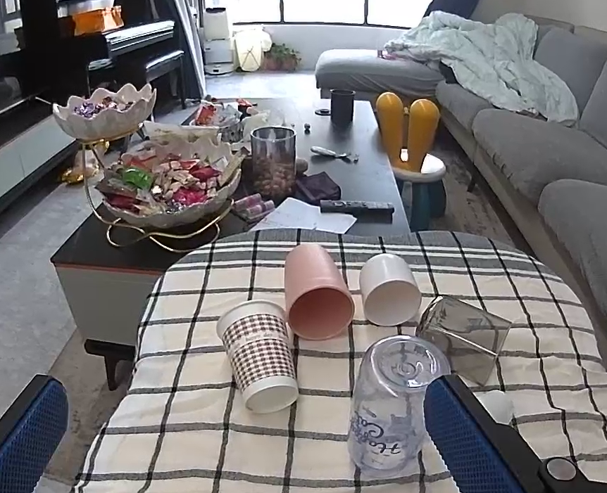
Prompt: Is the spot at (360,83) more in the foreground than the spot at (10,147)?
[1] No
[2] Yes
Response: 1

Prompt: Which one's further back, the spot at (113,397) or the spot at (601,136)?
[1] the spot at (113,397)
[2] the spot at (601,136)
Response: 2

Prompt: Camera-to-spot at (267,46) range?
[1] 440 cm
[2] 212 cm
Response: 1

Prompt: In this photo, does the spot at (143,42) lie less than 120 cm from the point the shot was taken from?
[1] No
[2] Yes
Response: 1

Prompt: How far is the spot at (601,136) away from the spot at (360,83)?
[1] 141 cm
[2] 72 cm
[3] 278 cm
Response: 1

